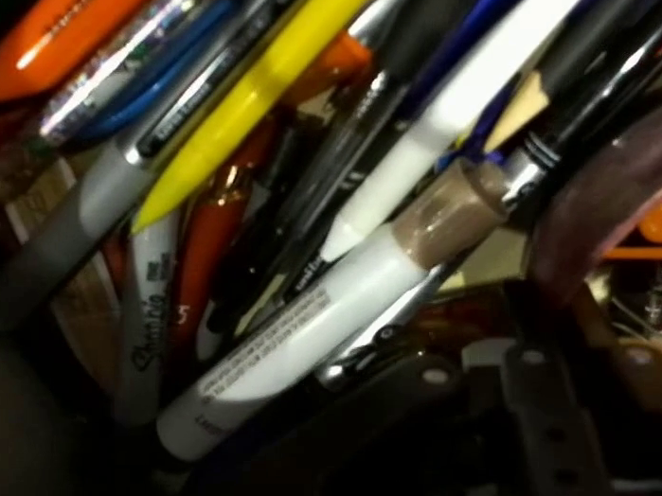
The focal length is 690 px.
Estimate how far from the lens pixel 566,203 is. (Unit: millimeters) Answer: ~151 millimeters
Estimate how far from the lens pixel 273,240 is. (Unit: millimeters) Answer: ~167 millimeters
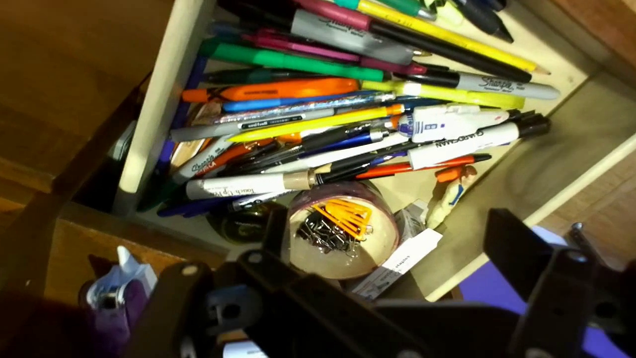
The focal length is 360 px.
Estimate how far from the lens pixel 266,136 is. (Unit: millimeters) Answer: ~296 millimeters
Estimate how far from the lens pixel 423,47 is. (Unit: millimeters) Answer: ~258 millimeters
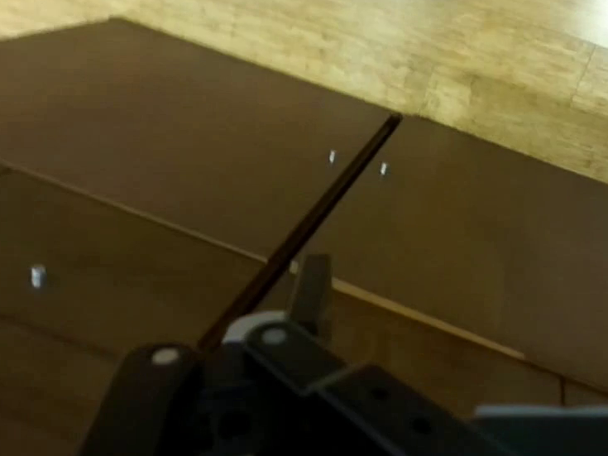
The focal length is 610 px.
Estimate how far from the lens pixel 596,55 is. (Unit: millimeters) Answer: ~1142 millimeters
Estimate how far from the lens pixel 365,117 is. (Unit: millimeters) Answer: ~1238 millimeters
